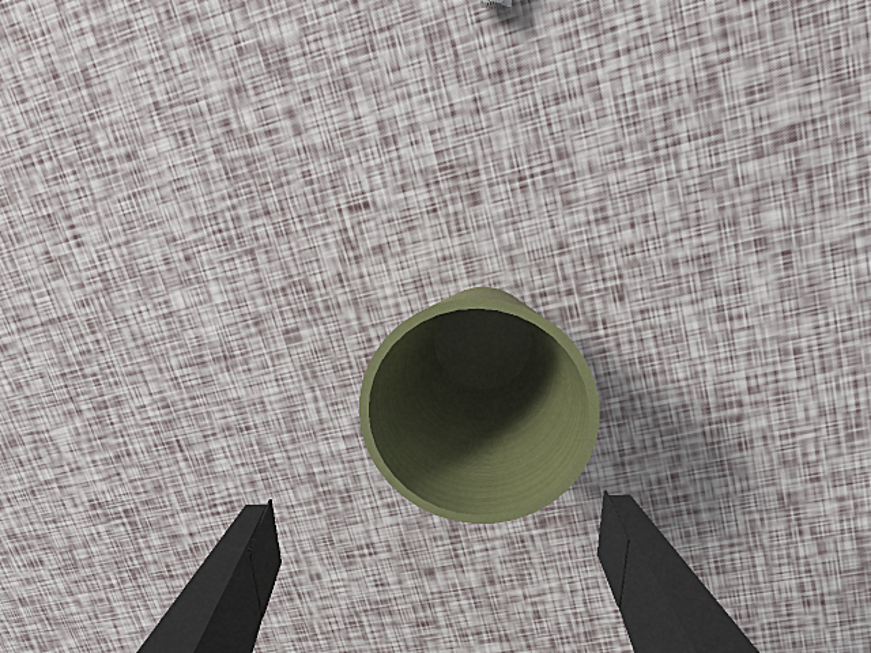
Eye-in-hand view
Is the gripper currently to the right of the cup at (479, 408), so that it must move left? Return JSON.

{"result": false}

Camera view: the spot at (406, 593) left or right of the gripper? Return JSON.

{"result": "left"}

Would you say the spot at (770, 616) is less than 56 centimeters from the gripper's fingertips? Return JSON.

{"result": true}

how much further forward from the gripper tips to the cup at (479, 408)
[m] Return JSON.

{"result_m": 0.110}

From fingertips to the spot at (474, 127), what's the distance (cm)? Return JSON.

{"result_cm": 17.0}

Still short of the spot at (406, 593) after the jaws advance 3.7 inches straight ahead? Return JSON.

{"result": true}

